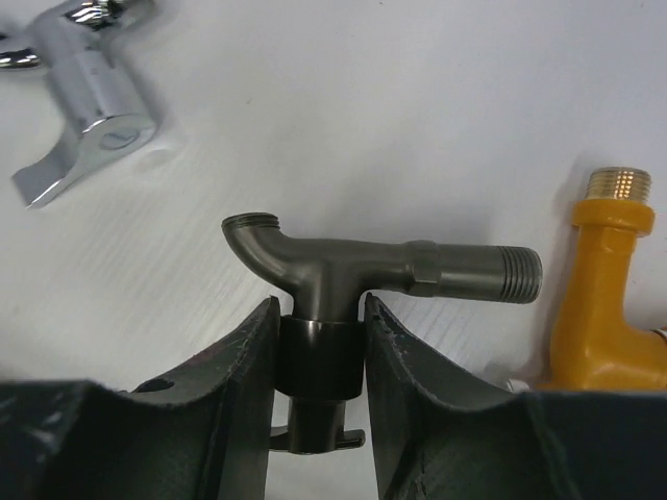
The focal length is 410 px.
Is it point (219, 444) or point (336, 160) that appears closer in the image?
point (219, 444)

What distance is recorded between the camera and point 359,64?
0.171 metres

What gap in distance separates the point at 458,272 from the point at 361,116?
0.080 m

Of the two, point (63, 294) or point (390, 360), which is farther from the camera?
point (63, 294)

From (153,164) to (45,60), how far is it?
0.051 meters

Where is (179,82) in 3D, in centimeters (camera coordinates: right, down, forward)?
(-6.5, -7.2, 17.2)

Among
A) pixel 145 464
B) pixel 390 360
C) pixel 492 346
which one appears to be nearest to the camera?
pixel 145 464

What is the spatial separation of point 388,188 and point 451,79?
0.175 feet

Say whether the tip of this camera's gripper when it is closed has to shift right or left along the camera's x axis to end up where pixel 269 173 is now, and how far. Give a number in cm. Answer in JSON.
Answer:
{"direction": "left", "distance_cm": 2.3}

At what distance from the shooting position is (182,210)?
0.563 ft

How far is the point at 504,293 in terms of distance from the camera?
0.133 meters

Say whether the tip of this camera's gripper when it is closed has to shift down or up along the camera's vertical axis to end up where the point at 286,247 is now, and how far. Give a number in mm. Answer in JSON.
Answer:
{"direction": "up", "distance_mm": 22}

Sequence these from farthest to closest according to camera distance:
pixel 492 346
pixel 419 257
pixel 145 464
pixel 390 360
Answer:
pixel 492 346
pixel 419 257
pixel 390 360
pixel 145 464

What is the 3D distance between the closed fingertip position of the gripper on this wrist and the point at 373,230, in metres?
0.042

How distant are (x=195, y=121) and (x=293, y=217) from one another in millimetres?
58

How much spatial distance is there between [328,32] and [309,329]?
0.411ft

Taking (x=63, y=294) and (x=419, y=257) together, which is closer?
(x=419, y=257)

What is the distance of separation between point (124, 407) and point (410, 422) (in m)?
0.048

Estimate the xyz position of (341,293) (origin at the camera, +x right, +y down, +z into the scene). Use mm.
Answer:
(3, 13, 132)

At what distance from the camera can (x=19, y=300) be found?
172 millimetres

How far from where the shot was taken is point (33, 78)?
0.171 metres

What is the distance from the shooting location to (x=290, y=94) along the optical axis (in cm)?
17.2

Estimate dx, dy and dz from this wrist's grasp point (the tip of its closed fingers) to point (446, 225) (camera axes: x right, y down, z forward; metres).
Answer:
(0.051, -0.032, 0.022)

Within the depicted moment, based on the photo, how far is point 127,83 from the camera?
15.7 cm

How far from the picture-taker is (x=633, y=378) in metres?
0.146

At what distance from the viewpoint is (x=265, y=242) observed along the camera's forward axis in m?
0.134

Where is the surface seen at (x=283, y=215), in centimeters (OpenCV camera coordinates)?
(-2.1, -1.6, 17.1)
